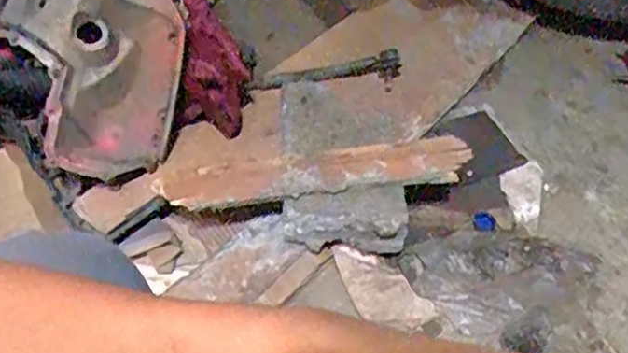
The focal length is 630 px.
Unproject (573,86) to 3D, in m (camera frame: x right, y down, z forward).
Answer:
(0.470, -0.163, 1.139)

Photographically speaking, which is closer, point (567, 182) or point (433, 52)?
point (567, 182)

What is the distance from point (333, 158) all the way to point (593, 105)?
0.552 m

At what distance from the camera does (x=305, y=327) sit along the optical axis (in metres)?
0.200

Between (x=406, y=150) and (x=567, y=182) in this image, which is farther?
(x=567, y=182)

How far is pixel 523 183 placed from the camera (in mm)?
982

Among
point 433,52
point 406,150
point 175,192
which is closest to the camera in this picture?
point 175,192

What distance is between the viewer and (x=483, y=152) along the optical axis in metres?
1.008

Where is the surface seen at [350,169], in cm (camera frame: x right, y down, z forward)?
(4.8, -0.9, 83.5)

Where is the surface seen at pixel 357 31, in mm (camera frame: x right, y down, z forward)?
(79, -262, 1135)

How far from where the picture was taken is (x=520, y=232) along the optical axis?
926 mm

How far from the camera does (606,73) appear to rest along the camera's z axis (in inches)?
45.57

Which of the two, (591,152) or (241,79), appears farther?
(591,152)

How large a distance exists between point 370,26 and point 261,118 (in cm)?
31.3

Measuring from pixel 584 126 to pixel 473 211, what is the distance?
0.310 metres

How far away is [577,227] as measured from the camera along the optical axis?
943mm

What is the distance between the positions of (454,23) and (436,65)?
14.2 centimetres

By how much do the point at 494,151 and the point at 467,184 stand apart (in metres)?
0.095

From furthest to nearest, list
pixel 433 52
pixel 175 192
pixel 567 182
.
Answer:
pixel 433 52 → pixel 567 182 → pixel 175 192

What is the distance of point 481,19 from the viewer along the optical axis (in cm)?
121.1

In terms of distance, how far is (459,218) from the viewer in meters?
0.923

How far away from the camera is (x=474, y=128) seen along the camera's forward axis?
1.049m

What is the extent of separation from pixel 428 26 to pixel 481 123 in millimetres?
242
